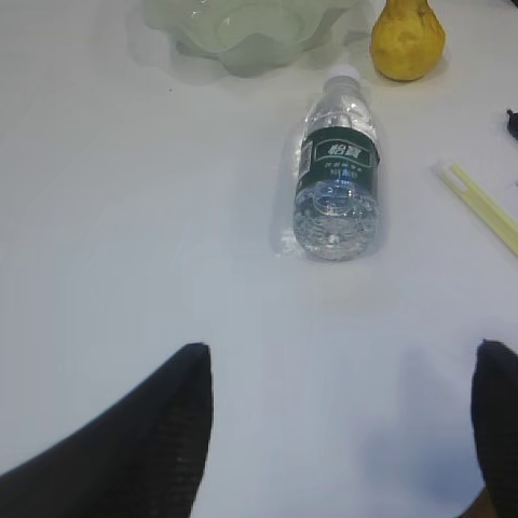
Pushed sideways the short way to the frame's border, which border does the yellow pear hit, left or right?
=> Right
Trimming the picture strip by strip from its top, does the bottle located at (335, 215) survive longer than the yellow pear?
=> Yes
With y growing downward, would a filter keeping objects whose y is greater than the y of the yellow pear keep the bottle located at (335, 215)?
=> Yes
If the camera pans left, will the yellow pear drift toward the middle of the frame?
=> No
